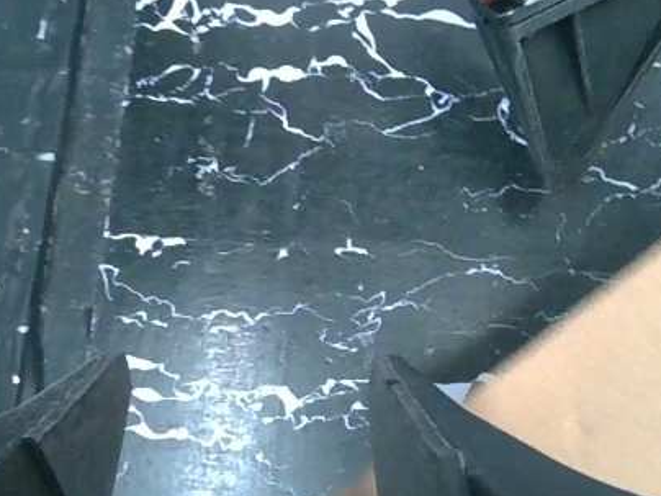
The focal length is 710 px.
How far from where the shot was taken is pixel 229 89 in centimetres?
38.4

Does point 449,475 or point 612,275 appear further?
point 612,275

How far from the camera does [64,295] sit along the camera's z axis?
369 millimetres

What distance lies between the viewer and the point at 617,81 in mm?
281

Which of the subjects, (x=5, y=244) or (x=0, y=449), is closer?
(x=0, y=449)

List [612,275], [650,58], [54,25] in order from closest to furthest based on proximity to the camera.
[650,58] < [612,275] < [54,25]

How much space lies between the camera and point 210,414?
1.146ft

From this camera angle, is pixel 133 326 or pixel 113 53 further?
pixel 113 53

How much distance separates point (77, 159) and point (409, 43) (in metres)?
0.189

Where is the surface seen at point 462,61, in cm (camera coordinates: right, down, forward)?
(6.7, -9.6, 37.6)

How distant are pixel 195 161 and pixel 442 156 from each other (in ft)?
0.423

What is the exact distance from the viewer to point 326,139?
0.373 m

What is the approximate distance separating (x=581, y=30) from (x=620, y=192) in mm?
116

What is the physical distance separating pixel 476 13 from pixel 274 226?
5.55 inches

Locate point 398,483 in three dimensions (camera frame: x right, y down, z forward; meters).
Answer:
(0.011, 0.038, 0.114)

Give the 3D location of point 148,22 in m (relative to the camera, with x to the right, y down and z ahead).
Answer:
(-0.103, -0.126, 0.397)

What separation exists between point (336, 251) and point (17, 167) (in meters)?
0.185

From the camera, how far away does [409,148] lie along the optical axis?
0.369m

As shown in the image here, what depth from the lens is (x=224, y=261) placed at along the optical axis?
36.5 cm

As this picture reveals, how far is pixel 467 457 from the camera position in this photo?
0.088 meters

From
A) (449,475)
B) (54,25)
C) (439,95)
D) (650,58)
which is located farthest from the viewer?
(54,25)

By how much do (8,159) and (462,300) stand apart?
25.8 cm

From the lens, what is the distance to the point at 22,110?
0.393m
